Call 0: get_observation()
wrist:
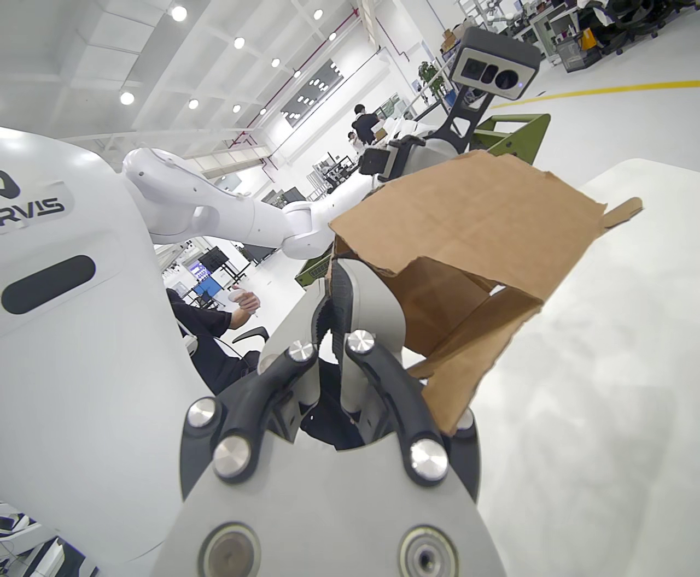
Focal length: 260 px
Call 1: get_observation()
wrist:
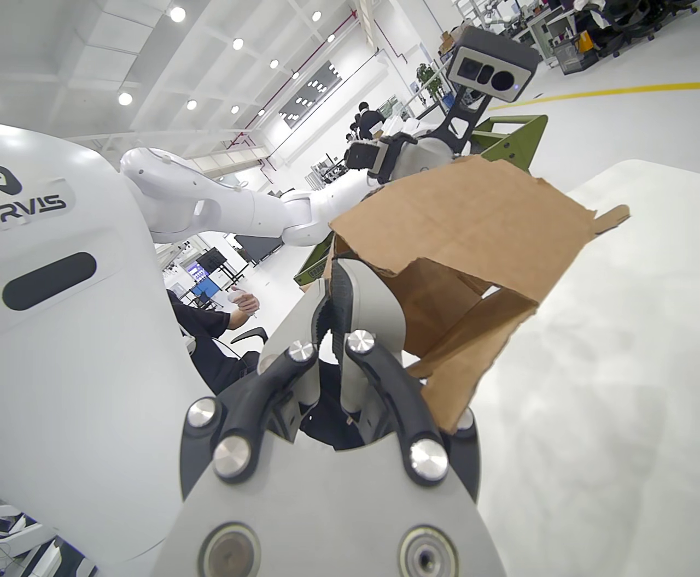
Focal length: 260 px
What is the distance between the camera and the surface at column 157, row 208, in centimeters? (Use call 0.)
38 centimeters.
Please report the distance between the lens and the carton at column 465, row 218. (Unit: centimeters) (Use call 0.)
11 centimeters.
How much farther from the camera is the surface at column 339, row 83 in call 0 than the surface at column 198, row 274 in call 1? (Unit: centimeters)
101 centimeters.
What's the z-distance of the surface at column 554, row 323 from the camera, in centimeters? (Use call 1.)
36 centimeters.
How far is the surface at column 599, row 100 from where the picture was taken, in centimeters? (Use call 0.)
207 centimeters.
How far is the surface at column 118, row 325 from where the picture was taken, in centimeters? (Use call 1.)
24 centimeters.
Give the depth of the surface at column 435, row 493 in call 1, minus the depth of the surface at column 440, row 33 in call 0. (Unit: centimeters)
-477 centimeters.
